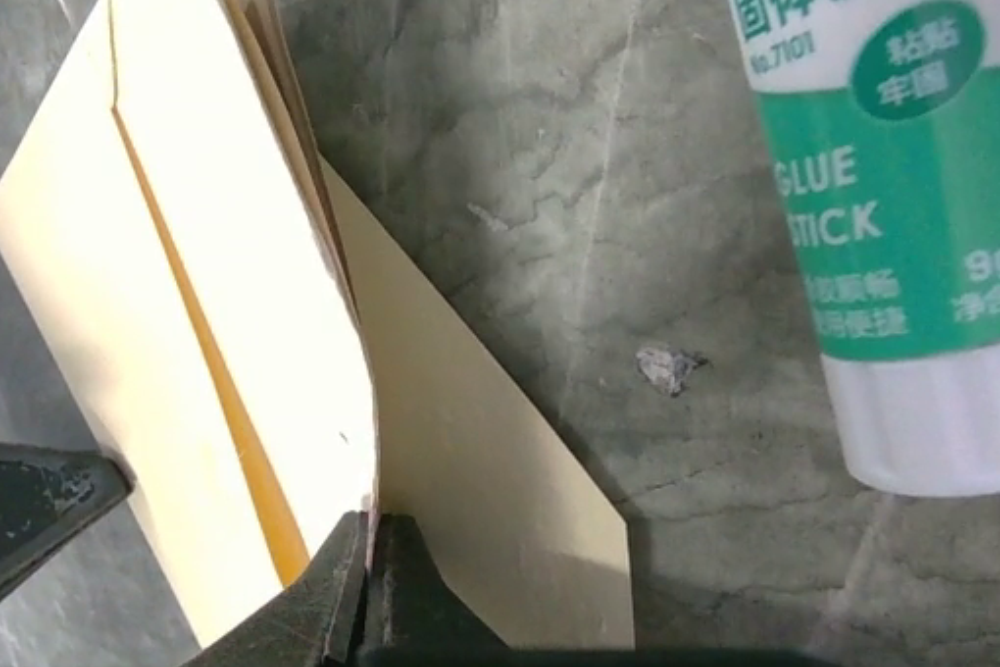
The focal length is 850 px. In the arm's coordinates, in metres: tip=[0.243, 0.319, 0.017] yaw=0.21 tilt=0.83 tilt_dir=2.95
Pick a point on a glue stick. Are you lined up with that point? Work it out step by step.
Glue stick: pixel (893, 44)
Going straight down, the gripper lands at: (403, 517)
Gap right in the picture ≈ 0.065 m
Gap up in the picture ≈ 0.087 m
Picture right, in the arm's axes = (cos(yaw), sin(yaw)) = (cos(0.21), sin(0.21)) = (0.978, 0.208)
Picture up, in the arm's axes = (-sin(yaw), cos(yaw)) = (-0.208, 0.978)
Move = gap right · picture right + gap up · picture up = 0.065 · (0.978, 0.208) + 0.087 · (-0.208, 0.978) = (0.045, 0.099) m
Goal = tip + move = (0.243, 0.319) + (0.045, 0.099) = (0.288, 0.418) m
Length of the move = √(0.045² + 0.099²) = 0.109 m
Lined up (within 0.02 m)? 0.109 ≥ 0.02, so no
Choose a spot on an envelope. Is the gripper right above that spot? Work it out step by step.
Envelope: pixel (293, 389)
Going straight down, the gripper lands at: (403, 517)
Gap right in the picture ≈ -0.021 m
Gap up in the picture ≈ 0.020 m
Picture right, in the arm's axes = (cos(yaw), sin(yaw)) = (cos(0.21), sin(0.21)) = (0.978, 0.208)
Picture up, in the arm's axes = (-sin(yaw), cos(yaw)) = (-0.208, 0.978)
Move = gap right · picture right + gap up · picture up = -0.021 · (0.978, 0.208) + 0.020 · (-0.208, 0.978) = (-0.025, 0.015) m
Goal = tip + move = (0.243, 0.319) + (-0.025, 0.015) = (0.218, 0.334) m
Length of the move = √((-0.025)² + 0.015²) = 0.029 m
Lined up (within 0.02 m)? 0.029 ≥ 0.02, so no
